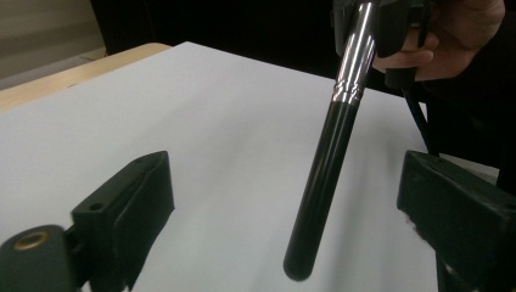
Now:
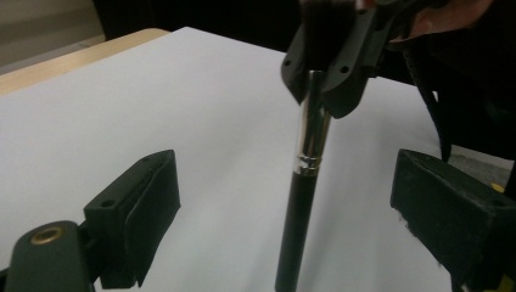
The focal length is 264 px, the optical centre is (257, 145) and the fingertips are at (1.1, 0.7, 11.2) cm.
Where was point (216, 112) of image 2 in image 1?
[215, 121]
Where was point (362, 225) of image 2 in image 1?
[364, 227]
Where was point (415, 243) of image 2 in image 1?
[422, 246]
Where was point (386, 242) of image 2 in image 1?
[388, 243]
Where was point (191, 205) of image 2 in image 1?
[187, 207]
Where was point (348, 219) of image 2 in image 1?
[351, 221]
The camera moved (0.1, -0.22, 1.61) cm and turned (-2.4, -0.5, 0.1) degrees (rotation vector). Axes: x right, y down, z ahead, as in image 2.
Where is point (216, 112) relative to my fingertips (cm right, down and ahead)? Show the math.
In image 1: (215, 121)
Lens distortion: small
Without the rotation = (215, 121) rotated by (2.4, 0.5, -0.1) degrees = (217, 110)
Parallax in y = 110 - 112 = -2 px, too small to triangulate
Depth by eye: about 33.0 cm
Right of the camera = (x - centre x) * depth / focal length = (216 - 257) * 33.0 / 264 = -5.1 cm
Down from the camera = (y - centre y) * depth / focal length = (112 - 145) * 33.0 / 264 = -4.1 cm
Offset = (right, down, depth) - fingertips = (-5.1, -4.1, 33.0) - (1.1, 0.7, 11.2) = (-6.2, -4.8, 21.8) cm
Between the fingers? no
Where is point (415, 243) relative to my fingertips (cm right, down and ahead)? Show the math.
In image 1: (422, 246)
Lens distortion: small
Without the rotation = (422, 246) rotated by (2.4, 0.5, -0.1) degrees = (423, 234)
Parallax in y = 234 - 243 = -9 px, too small to triangulate
Depth by eye: about 21.3 cm
Right of the camera: about 12.9 cm
Down from the camera: about 8.0 cm
Offset = (right, down, depth) - fingertips = (12.9, 8.0, 21.3) - (1.1, 0.7, 11.2) = (11.8, 7.3, 10.1) cm
Between the fingers? no
